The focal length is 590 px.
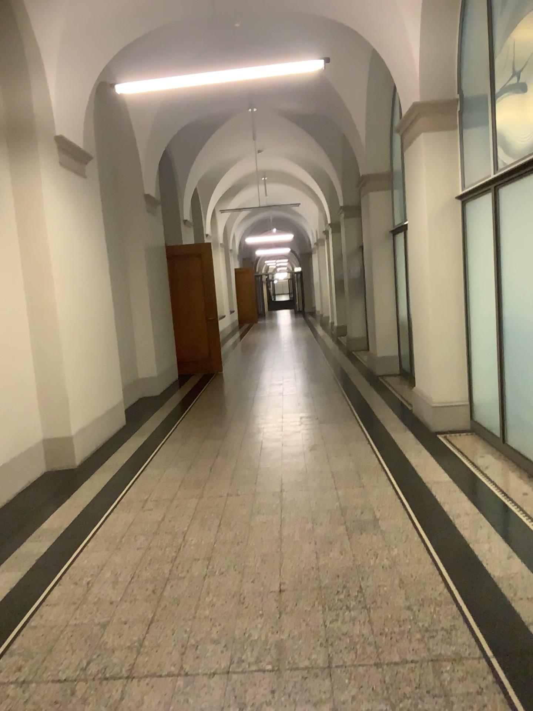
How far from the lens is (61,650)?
257 cm

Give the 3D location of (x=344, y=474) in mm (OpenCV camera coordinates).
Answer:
(599, 949, 4633)

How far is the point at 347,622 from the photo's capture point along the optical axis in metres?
2.62

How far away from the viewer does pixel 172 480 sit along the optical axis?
4758mm

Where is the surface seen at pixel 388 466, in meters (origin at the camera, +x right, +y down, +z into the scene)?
(0.97, 0.91, 4.75)

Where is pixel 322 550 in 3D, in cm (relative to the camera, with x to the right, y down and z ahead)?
(31, 111, 336)

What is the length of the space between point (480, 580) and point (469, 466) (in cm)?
180

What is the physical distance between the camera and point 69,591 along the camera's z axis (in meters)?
3.08

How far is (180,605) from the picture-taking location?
2873 mm

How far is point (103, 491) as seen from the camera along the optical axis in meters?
4.64

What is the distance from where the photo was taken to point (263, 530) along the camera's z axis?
3.70m

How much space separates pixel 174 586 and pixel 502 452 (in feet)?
9.95

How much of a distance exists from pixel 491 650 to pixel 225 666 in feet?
3.51

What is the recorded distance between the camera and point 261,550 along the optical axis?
135 inches

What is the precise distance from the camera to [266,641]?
8.30ft

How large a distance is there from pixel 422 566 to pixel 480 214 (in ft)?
9.92
